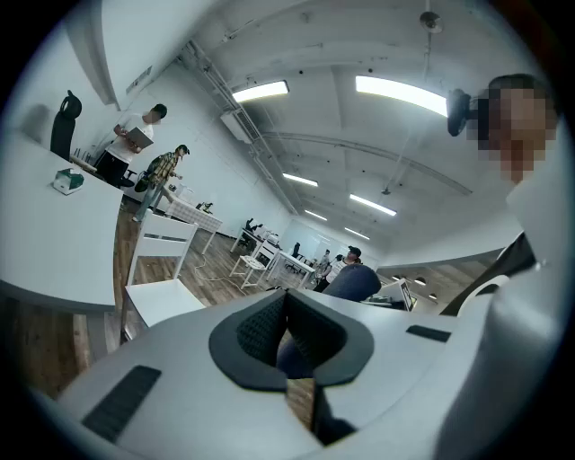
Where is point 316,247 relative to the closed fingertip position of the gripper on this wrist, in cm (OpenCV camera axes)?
(132.7, 80.6, 555.7)

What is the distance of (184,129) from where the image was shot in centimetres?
217.8

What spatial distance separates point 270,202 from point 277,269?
3.456 meters

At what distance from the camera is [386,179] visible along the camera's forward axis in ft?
9.166

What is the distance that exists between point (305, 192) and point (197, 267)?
18.086 feet

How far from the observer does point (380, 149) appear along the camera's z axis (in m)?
2.054

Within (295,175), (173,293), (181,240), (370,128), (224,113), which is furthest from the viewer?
(295,175)

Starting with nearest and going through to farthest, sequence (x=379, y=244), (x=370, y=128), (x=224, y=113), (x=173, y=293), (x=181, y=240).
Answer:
1. (x=173, y=293)
2. (x=370, y=128)
3. (x=181, y=240)
4. (x=224, y=113)
5. (x=379, y=244)

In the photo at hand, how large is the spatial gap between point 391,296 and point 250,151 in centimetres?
419.1

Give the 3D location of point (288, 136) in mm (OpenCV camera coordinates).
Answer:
(83, -2233, 2939)

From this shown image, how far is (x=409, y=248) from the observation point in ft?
13.179

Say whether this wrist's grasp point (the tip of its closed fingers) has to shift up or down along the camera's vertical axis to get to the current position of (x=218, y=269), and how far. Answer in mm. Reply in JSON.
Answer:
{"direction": "down", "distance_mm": 678}

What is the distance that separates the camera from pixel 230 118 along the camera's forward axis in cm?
246.8

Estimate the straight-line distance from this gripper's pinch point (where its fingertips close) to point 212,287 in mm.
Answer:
1901

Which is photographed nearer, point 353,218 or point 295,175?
point 295,175

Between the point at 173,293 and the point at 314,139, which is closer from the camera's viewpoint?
the point at 173,293

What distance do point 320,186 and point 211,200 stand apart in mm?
3851

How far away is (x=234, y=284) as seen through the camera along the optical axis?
6.556 ft

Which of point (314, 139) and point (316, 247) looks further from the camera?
point (316, 247)

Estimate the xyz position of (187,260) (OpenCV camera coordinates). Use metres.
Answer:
(-1.495, 0.499, 1.775)

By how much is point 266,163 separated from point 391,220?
483.1cm

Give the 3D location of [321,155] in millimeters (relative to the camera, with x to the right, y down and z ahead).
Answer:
(993, -1995, 3447)

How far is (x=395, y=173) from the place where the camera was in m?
2.375

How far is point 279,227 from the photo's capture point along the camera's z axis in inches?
241.87

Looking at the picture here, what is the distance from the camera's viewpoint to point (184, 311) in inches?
22.02

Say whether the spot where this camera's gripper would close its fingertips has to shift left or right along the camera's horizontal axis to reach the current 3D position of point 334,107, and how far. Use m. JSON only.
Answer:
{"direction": "right", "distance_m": 0.835}

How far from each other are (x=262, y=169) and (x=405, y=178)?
4.018 m
